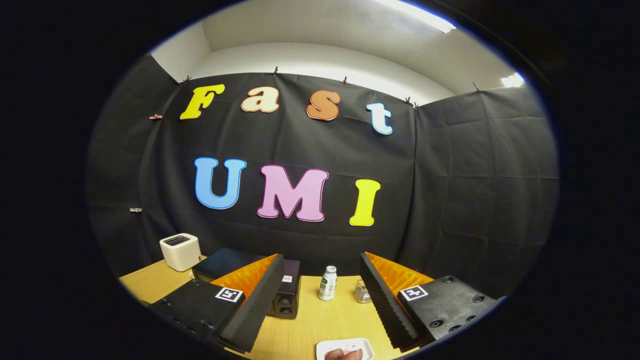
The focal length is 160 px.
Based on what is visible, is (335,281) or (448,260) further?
(448,260)

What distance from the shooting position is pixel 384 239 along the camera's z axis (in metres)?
0.94

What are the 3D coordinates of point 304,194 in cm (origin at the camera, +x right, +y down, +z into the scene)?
(-10.0, 4.4, 83.1)

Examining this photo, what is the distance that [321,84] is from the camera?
2.766ft

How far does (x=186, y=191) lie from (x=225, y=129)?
1.515ft

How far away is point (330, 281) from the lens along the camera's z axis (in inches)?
19.80

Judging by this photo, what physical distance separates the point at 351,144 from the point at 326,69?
724 millimetres

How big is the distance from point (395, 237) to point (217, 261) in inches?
39.22

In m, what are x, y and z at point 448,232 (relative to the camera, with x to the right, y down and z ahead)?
(0.715, 0.301, 0.708)

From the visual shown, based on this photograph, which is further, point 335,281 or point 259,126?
point 259,126

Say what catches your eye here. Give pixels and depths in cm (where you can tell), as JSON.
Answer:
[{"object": "little wire basket", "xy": [363, 291]}, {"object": "white plate", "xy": [345, 349]}, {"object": "dark toaster oven", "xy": [235, 267]}, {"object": "white pop-up toaster", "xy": [180, 251]}, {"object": "wooden table", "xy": [309, 325]}, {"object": "small white bottle", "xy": [327, 282], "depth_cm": 50.3}]

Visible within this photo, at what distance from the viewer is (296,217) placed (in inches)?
32.46

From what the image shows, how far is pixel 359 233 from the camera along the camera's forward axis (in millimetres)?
899

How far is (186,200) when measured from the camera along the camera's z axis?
2.251ft

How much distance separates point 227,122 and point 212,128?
0.10m

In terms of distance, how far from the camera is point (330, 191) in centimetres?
86.1

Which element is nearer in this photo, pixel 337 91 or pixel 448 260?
pixel 448 260

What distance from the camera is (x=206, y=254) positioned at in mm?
705
